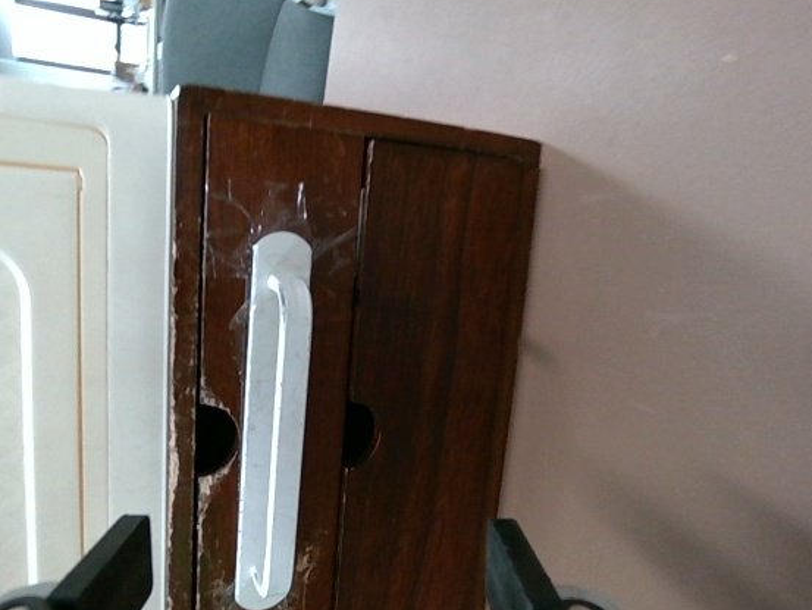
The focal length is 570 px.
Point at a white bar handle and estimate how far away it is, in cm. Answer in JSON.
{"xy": [273, 425], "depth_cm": 27.2}
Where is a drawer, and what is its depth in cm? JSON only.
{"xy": [353, 381], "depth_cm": 31.8}
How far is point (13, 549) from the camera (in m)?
0.278
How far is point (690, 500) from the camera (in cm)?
25.2
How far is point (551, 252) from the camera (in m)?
0.331
